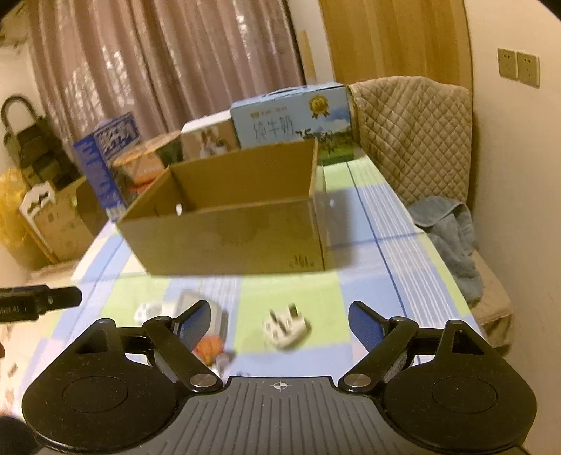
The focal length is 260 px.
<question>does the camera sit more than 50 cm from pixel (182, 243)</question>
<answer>no</answer>
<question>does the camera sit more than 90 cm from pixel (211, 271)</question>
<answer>no</answer>
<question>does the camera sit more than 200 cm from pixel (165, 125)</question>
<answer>no</answer>
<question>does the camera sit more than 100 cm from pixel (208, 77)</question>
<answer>yes</answer>
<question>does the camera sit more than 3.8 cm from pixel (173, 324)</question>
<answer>yes</answer>
